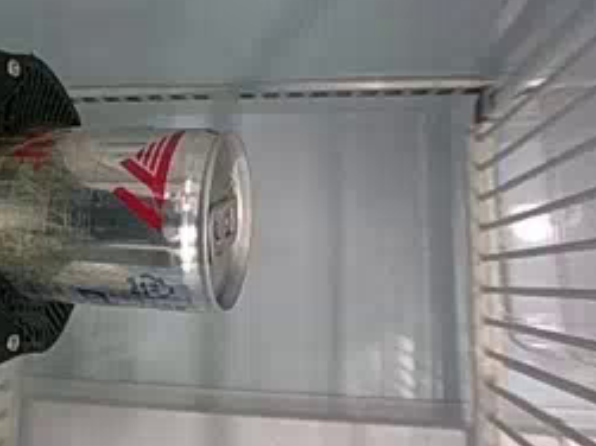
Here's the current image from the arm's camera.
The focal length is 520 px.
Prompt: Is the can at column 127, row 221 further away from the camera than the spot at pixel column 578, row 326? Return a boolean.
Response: False

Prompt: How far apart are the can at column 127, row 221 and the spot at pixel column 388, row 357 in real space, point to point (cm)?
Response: 23 cm.

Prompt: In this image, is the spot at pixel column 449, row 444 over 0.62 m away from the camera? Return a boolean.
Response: False

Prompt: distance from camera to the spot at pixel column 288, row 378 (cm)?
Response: 32 cm.

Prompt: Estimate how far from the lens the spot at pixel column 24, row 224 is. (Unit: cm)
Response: 13 cm.

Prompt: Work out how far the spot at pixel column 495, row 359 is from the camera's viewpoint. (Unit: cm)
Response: 28 cm.

